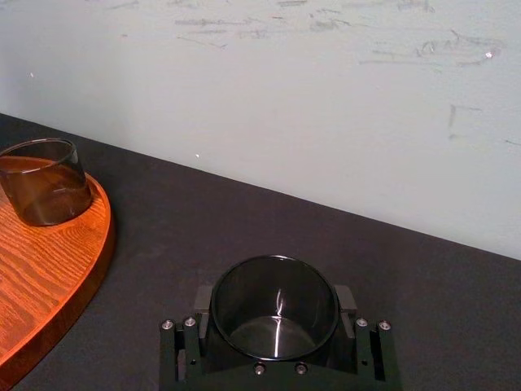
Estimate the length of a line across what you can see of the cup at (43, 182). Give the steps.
Real size: about 8.5 cm
Edge pixels: (30, 141), (57, 223)
Apparent size = sqrt((57 - 30)^2 + (223 - 141)^2) = 86 px
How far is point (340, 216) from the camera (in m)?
0.335
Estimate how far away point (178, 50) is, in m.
0.345
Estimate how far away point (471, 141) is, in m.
0.266
